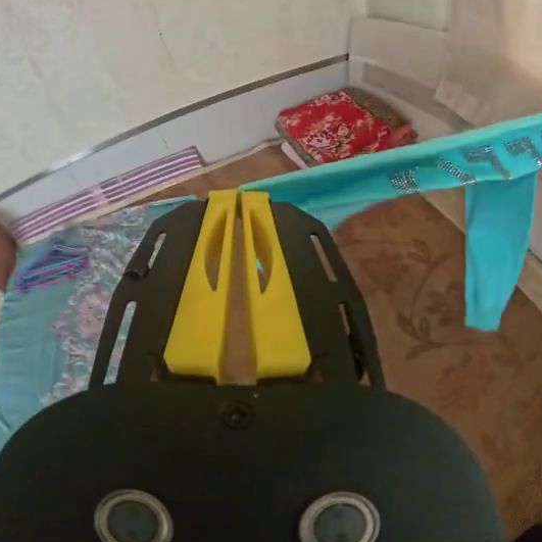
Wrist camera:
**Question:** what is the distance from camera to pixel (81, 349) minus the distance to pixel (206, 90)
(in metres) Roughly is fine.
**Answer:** -0.23

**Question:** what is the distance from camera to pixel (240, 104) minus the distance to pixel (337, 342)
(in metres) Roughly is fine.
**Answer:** 1.21

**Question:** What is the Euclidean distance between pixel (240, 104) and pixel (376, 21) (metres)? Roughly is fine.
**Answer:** 0.83

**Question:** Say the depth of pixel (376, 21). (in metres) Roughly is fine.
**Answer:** 0.98

